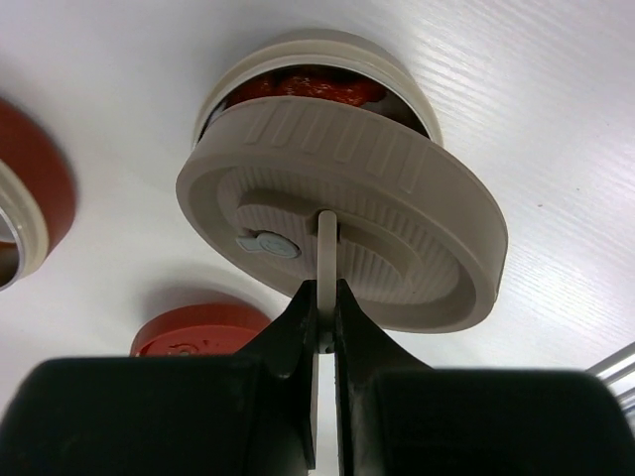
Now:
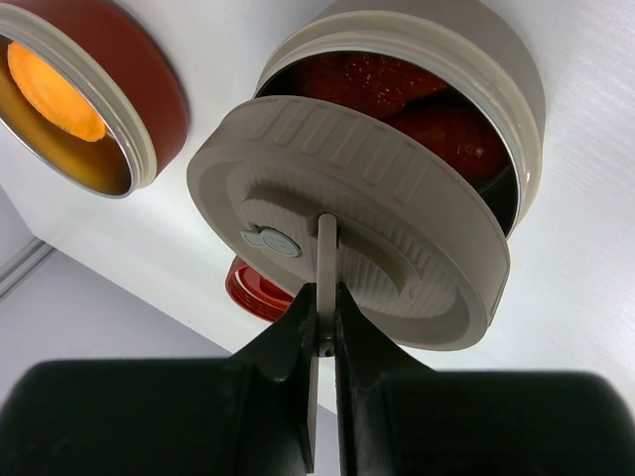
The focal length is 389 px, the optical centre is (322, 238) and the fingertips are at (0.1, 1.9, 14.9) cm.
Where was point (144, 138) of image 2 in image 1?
[35, 218]
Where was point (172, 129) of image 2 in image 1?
[63, 207]
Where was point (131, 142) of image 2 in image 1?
[23, 223]
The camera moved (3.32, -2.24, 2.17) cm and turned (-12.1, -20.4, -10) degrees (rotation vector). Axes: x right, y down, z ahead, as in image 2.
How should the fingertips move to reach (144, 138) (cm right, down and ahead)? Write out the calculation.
Same point in image 1: (35, 218)
Lens distortion: small
Without the rotation = (35, 218) rotated by (12.1, 20.4, 10) degrees = (216, 111)
Parallax in x = 216 - 144 = 72 px
Pixels from centre = 216 - 322 = -106 px
Depth = (focal length * move right - pixels from centre * move ahead) / parallax = (389 * 3.32 - (-106) * 2.17) / 72 = (1291.48 - (-230.02)) / 72 = 1521.5 / 72 = 21.1 cm
Right of the camera: about -9.8 cm
Down from the camera: about -5.5 cm
Offset = (right, down, depth) - fingertips = (-9.8, -5.5, 21.1) - (0.1, 1.9, 14.9) = (-9.9, -7.4, 6.2) cm
Between the fingers? no
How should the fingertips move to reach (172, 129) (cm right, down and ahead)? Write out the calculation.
Same point in image 1: (63, 207)
Lens distortion: small
Without the rotation = (63, 207) rotated by (12.1, 20.4, 10) degrees = (238, 103)
Parallax in x = 238 - 172 = 66 px
Pixels from centre = 238 - 322 = -84 px
Depth = (focal length * move right - pixels from centre * move ahead) / parallax = (389 * 3.32 - (-84) * 2.17) / 66 = (1291.48 - (-182.28)) / 66 = 1473.76 / 66 = 22.3 cm
Right of the camera = (x - centre x) * depth / focal length = (172 - 322) * 22.3 / 389 = -8.6 cm
Down from the camera = (y - centre y) * depth / focal length = (129 - 238) * 22.3 / 389 = -6.2 cm
Offset = (right, down, depth) - fingertips = (-8.6, -6.2, 22.3) - (0.1, 1.9, 14.9) = (-8.7, -8.1, 7.4) cm
Between the fingers? no
